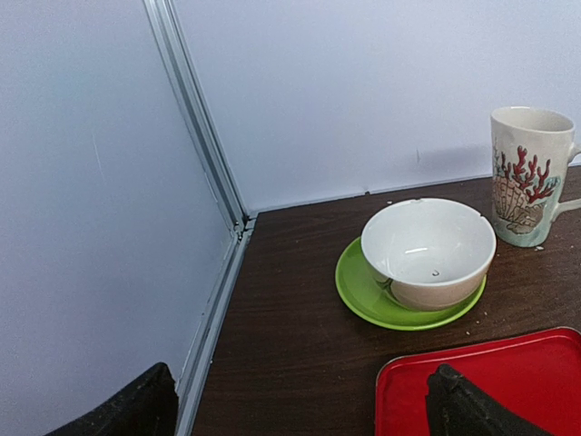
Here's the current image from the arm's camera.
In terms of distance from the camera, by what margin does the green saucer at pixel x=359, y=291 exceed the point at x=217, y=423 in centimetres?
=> 7.7
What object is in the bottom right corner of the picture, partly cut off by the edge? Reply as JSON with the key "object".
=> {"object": "red tray"}
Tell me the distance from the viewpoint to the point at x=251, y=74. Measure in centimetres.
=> 40.4
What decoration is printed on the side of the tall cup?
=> It has a red coral and seashell design.
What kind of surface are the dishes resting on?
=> They are resting on a dark brown surface with a wood-like look.
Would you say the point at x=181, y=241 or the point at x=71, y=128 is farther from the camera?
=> point at x=181, y=241
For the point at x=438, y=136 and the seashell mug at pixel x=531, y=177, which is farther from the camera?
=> point at x=438, y=136
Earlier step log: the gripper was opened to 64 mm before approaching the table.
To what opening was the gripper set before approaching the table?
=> The gripper was opened to 64 mm.
